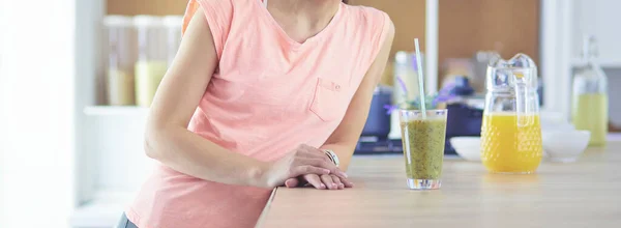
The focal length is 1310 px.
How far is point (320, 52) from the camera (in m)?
2.697
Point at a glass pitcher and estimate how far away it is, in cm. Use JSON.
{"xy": [511, 117], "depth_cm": 259.8}
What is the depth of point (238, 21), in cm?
263.4
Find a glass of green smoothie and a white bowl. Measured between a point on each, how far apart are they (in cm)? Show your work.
Glass of green smoothie: at (423, 146), depth ≈ 232.0 cm
White bowl: at (565, 144), depth ≈ 286.0 cm
Offset across the image ≈ 35.8 cm
Depth offset = 286.0 − 232.0 = 54.0 cm
Distance = √(offset across the image² + depth offset²) = √(35.8² + 54.0²) = 64.8 cm
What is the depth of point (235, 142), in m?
2.641
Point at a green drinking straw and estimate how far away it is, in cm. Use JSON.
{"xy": [420, 80], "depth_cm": 230.5}
